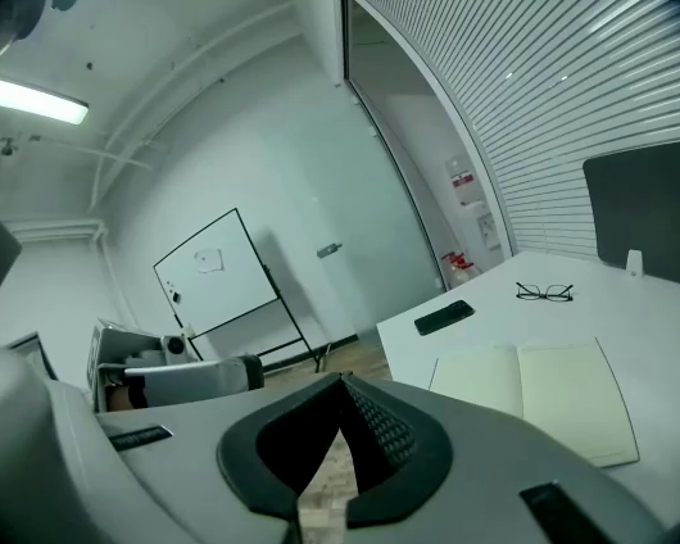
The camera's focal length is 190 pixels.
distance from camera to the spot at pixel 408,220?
It's roughly 1527mm from the lens.
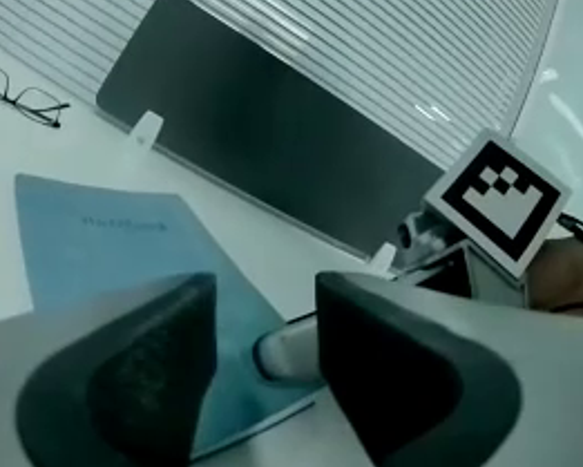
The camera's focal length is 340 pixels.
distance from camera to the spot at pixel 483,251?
It's roughly 162mm from the lens.
